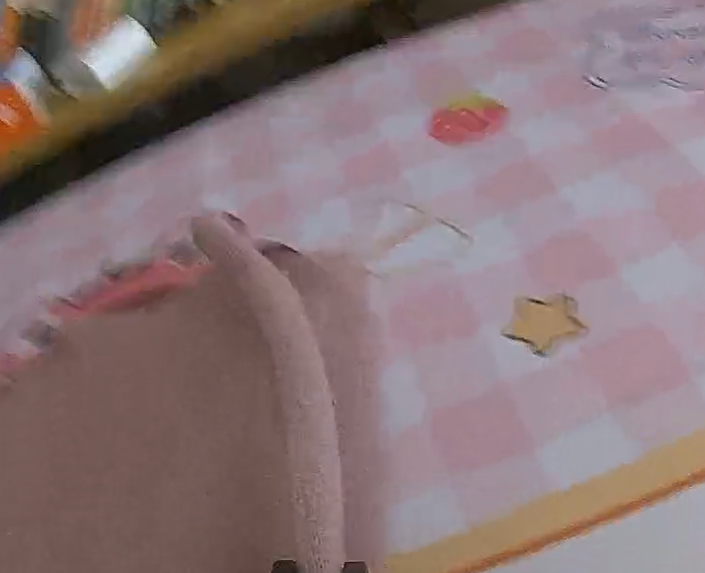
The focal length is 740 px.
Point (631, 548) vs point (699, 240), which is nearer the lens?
Point (631, 548)
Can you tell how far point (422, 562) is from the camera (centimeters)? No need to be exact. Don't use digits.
Nineteen centimetres
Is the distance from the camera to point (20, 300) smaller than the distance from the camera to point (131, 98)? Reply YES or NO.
YES
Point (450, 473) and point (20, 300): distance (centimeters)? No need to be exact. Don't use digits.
Twenty-seven centimetres
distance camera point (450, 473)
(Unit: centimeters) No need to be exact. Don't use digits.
Twenty-one centimetres
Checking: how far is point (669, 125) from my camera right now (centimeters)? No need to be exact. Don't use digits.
Twenty-nine centimetres
